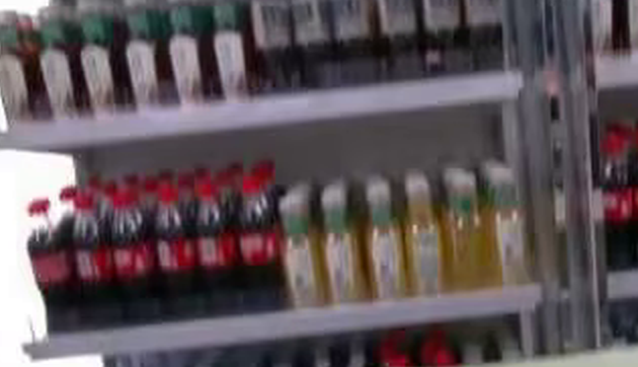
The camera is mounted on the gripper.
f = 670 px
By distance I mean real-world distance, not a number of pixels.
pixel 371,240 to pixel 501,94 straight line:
0.322m
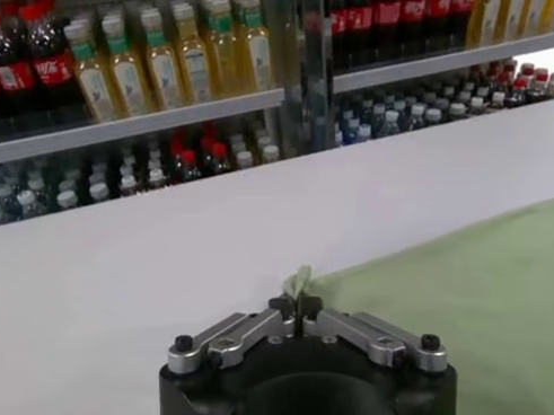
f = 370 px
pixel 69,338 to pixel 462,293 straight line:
0.237m
